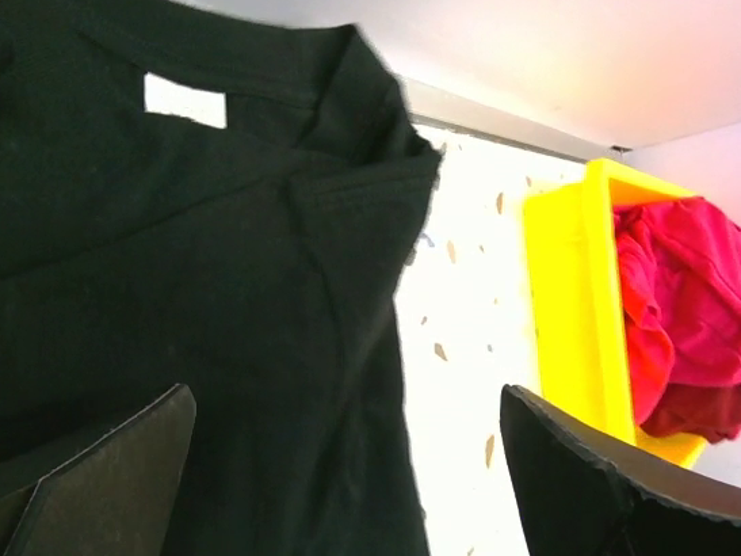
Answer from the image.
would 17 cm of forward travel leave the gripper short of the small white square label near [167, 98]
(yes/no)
no
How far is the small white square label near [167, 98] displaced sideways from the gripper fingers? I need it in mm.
Best guess: 63 mm left.
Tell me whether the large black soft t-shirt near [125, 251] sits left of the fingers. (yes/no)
yes
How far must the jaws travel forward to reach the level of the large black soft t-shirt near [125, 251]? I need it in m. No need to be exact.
Something like 0.04 m.
